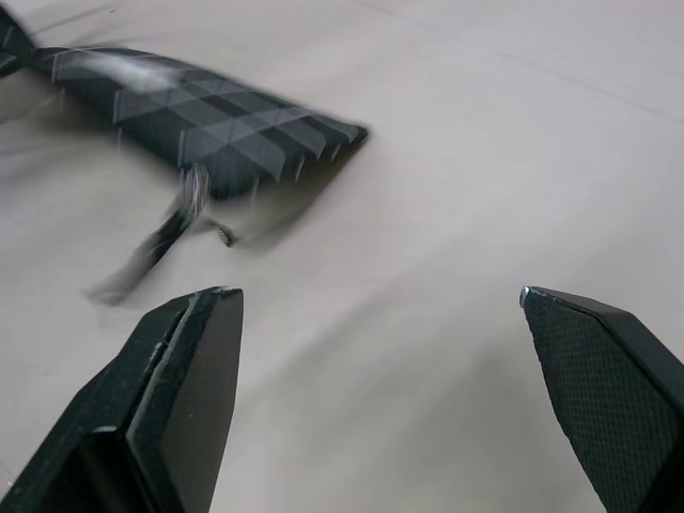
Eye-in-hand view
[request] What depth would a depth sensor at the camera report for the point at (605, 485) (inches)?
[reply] In this image, the depth of the point at (605, 485) is roughly 2.8 inches.
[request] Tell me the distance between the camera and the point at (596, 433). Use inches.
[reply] From where the picture was taken, the point at (596, 433) is about 2.9 inches away.
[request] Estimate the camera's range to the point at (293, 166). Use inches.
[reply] The z-distance from the camera to the point at (293, 166) is 8.3 inches.
